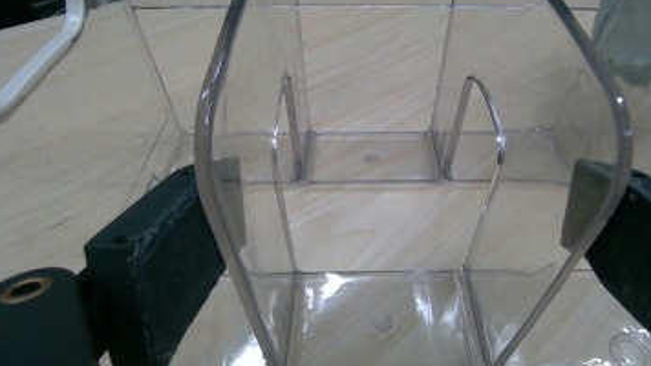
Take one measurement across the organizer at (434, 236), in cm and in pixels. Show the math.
True size ≈ 7.6 cm
Edges: (196, 149), (629, 149)
Apparent size = 629 − 196 = 433 px
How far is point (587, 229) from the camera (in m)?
0.075
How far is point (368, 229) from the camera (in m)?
0.204
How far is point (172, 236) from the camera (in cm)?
6.7
